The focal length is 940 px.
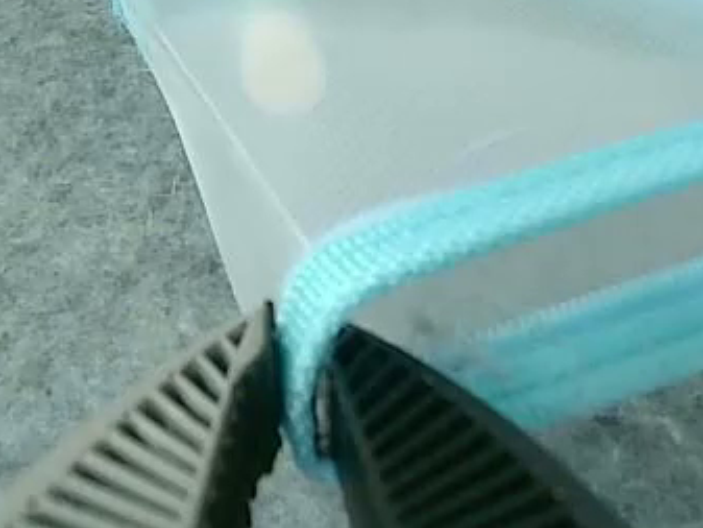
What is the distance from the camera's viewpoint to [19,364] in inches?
9.51

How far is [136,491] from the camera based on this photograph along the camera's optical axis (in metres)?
0.09

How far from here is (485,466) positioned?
0.315 ft

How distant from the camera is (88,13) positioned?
0.31m

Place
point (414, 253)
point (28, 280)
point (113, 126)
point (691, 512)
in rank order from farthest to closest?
1. point (113, 126)
2. point (28, 280)
3. point (691, 512)
4. point (414, 253)

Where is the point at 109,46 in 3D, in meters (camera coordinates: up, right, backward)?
(0.070, -0.078, -0.303)

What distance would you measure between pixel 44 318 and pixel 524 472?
182 mm

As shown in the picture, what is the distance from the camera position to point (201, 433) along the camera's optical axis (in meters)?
0.10

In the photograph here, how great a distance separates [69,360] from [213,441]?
153 mm

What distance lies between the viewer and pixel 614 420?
0.22m

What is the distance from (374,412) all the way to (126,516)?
29mm

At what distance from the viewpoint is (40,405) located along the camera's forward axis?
0.769 ft

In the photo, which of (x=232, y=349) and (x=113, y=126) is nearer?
(x=232, y=349)

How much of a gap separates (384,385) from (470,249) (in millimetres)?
19

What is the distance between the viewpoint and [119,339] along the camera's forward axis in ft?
0.79

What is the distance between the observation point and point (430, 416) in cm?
10.5

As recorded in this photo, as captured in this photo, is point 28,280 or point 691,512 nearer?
point 691,512

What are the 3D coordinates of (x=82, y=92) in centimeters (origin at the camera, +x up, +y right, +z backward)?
(5.3, -8.4, -29.2)

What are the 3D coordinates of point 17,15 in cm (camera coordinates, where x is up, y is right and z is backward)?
(8.4, -11.2, -31.6)

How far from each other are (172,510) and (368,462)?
0.02 m

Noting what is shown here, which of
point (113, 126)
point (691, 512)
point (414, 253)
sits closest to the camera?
point (414, 253)

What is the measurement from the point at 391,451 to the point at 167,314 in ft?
0.50
